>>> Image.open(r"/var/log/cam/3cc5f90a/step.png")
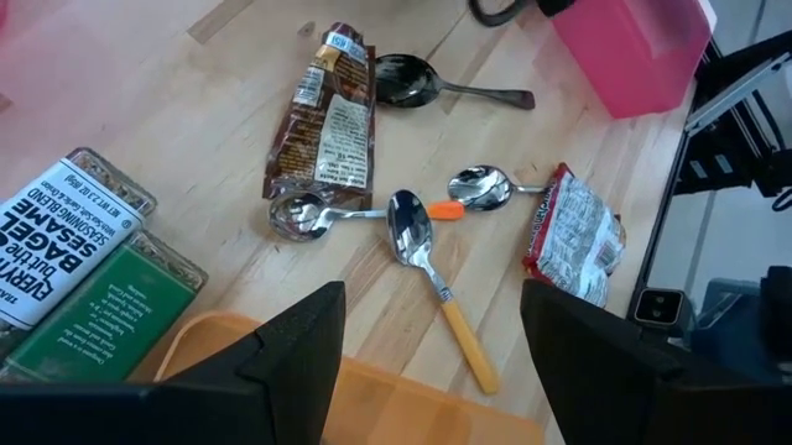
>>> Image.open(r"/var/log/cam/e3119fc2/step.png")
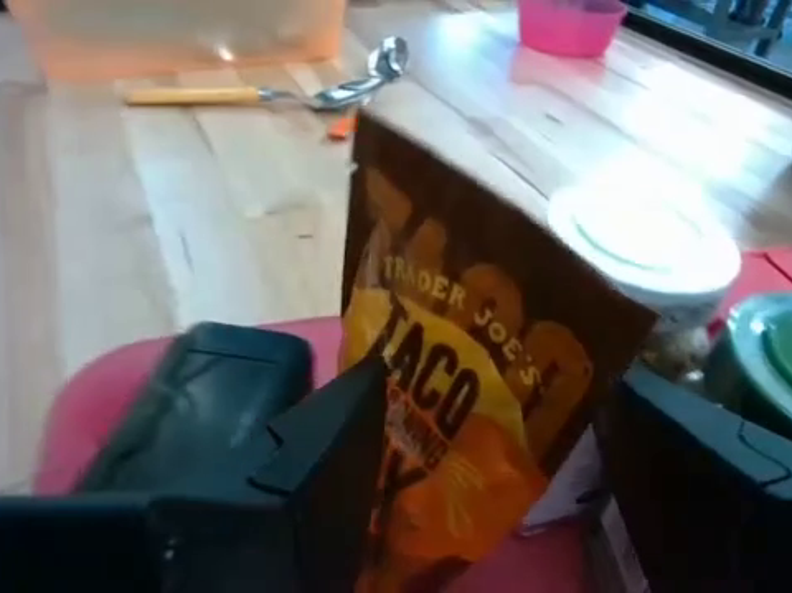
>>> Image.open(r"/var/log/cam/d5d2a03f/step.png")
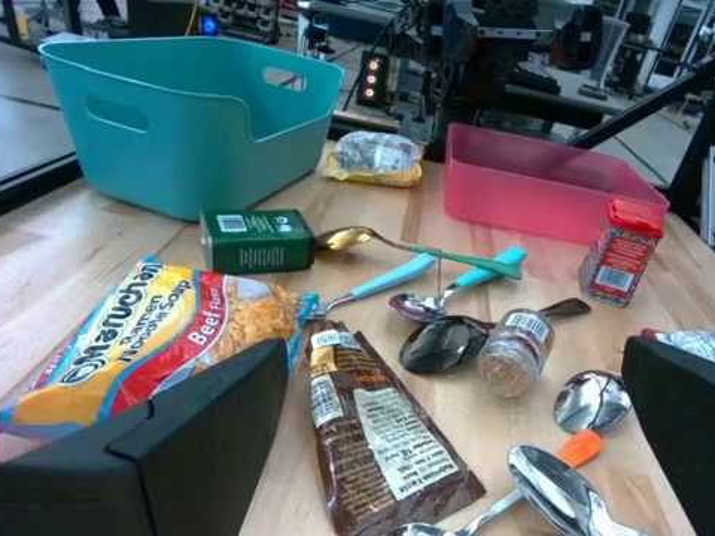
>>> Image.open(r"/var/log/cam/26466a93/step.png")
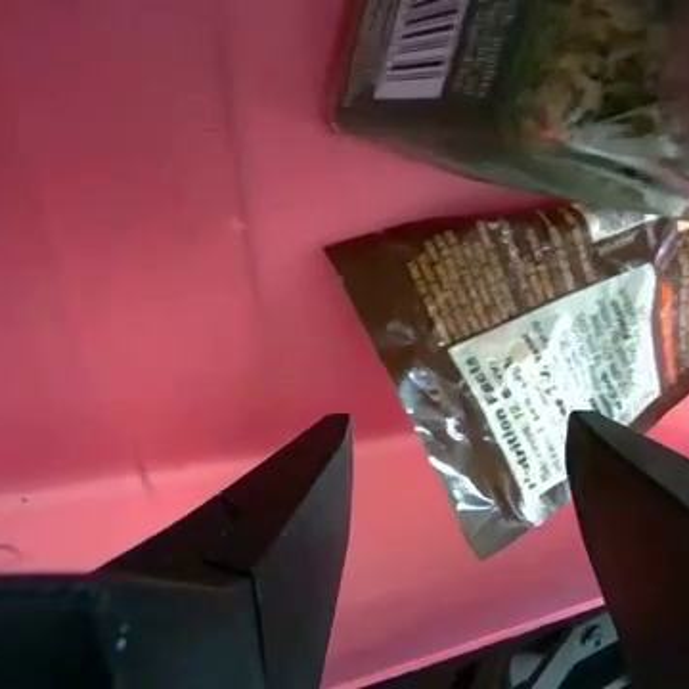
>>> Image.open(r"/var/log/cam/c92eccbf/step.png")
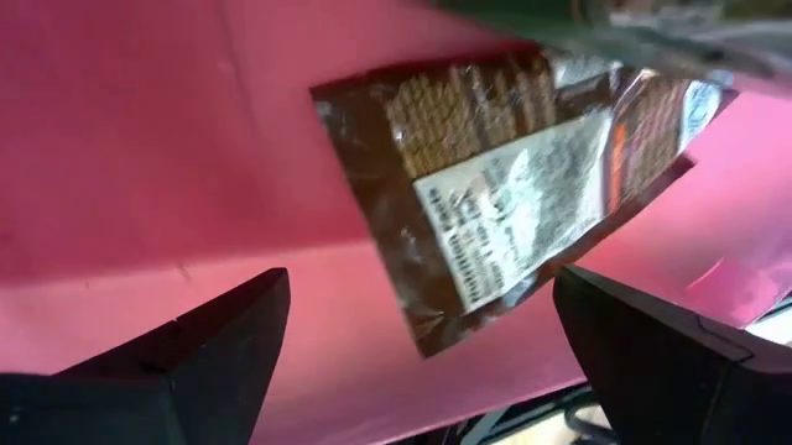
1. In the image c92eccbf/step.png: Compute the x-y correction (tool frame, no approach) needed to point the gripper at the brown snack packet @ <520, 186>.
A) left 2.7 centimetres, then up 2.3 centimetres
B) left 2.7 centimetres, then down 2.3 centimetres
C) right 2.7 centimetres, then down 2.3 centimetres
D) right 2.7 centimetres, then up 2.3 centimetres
D
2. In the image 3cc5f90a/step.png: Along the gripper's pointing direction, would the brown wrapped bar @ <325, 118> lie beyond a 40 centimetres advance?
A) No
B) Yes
A
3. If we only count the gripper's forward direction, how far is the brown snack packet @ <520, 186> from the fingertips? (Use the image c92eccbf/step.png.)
2.1 centimetres
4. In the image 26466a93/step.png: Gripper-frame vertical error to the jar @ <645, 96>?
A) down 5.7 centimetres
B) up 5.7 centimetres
B
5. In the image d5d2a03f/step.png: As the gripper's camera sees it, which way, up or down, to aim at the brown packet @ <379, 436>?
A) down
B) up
A
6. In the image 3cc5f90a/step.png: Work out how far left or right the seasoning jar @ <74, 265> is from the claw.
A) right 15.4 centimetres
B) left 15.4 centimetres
B
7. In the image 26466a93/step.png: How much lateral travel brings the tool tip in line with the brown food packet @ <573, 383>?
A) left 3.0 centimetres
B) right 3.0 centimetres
B
